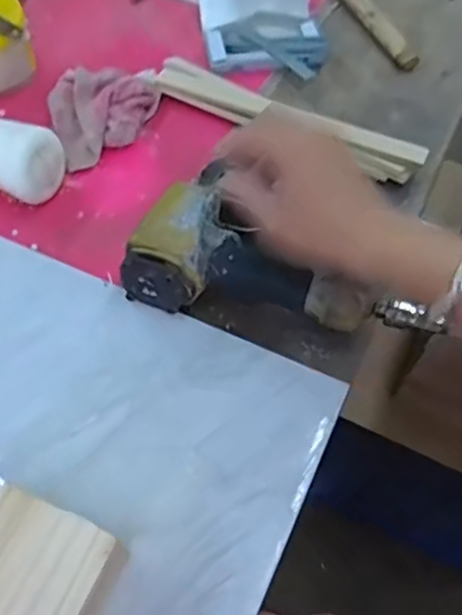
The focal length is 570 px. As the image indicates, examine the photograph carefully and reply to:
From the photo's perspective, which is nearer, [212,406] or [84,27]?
[212,406]

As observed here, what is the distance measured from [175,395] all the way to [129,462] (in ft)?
0.211

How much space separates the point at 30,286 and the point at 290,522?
11.11 inches

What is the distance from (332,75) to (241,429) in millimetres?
423

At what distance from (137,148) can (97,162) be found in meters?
0.042

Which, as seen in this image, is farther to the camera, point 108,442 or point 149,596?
point 108,442

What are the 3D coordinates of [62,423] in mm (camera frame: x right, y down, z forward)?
(-126, 88, 415)

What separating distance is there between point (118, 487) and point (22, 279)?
19.8 cm

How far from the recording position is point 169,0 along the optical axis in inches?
28.12

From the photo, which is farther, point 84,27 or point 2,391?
point 84,27

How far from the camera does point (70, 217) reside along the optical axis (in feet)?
1.799

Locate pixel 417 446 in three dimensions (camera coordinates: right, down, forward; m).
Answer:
(0.237, 0.179, 0.712)

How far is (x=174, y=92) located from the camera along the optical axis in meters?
0.622

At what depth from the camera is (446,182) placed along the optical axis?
974 millimetres

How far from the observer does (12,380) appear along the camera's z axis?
428 millimetres

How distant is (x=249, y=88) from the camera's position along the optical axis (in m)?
0.631

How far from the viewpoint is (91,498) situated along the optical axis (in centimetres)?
38.3

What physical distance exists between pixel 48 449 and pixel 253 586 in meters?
0.177

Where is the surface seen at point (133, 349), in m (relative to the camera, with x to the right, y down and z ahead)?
(-0.078, 0.035, 0.451)

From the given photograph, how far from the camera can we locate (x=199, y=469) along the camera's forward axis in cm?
40.7

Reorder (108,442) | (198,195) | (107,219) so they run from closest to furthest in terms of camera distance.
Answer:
1. (108,442)
2. (198,195)
3. (107,219)

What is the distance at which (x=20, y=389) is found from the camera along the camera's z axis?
424mm

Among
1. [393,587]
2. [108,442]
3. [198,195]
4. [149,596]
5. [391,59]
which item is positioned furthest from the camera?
[393,587]
